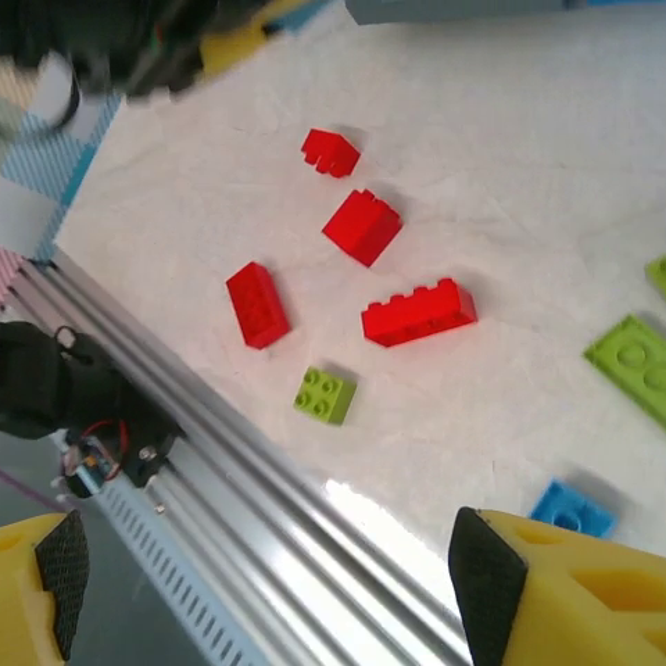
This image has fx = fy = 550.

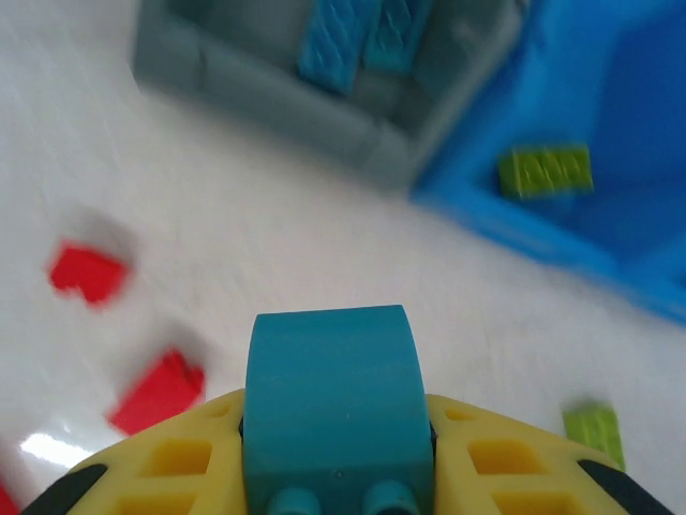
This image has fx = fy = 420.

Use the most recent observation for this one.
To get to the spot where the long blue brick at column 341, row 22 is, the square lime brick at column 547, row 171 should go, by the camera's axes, 15 centimeters to the left, 8 centimeters up and 4 centimeters back.
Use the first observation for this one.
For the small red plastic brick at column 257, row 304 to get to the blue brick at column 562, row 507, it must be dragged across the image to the right.
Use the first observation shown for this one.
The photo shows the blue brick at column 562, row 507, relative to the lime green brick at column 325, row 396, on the right.
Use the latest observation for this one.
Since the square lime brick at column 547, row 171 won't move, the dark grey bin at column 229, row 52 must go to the right in the image to meet it.
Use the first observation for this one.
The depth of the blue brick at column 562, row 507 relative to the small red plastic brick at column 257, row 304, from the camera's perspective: closer.
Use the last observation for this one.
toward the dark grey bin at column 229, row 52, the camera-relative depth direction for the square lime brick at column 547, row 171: closer
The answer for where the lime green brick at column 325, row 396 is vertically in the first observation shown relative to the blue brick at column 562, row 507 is up.
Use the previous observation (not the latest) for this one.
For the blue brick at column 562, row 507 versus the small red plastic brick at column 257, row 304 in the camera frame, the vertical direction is down.
